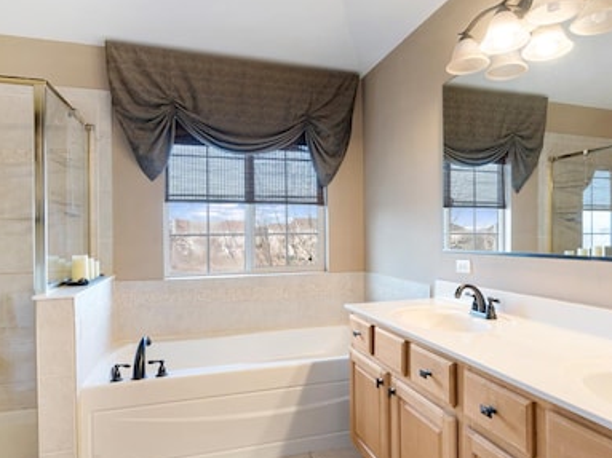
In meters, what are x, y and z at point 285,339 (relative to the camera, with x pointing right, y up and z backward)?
(-0.15, -0.84, -3.09)

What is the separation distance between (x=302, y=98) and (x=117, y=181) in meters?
1.48

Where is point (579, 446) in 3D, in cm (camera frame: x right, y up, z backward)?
(60, -48, -86)

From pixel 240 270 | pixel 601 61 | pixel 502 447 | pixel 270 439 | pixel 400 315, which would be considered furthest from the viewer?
pixel 240 270

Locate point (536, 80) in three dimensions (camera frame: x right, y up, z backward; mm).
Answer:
(1008, 648, -1724)

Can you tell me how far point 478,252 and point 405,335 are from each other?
0.76 m

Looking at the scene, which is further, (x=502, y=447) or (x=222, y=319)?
(x=222, y=319)

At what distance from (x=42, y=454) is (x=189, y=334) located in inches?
45.4

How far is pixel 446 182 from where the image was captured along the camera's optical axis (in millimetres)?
2262

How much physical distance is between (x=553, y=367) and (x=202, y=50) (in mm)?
2887

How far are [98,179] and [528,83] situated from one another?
2.67 metres

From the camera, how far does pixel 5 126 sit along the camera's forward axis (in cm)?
262

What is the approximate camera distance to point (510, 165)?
1.87 m

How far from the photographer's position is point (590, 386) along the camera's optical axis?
1.00m

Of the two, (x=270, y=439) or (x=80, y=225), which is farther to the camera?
(x=80, y=225)

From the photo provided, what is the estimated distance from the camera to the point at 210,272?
10.5 ft

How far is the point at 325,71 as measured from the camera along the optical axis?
322 cm

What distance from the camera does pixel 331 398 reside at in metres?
2.34

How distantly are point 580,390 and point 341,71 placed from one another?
287cm

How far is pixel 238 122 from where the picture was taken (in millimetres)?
3022

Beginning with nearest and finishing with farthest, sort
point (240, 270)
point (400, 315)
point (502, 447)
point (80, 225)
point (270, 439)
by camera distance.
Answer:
point (502, 447), point (400, 315), point (270, 439), point (80, 225), point (240, 270)

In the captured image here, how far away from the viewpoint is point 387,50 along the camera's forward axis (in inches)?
113

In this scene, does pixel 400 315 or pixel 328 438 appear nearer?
pixel 400 315
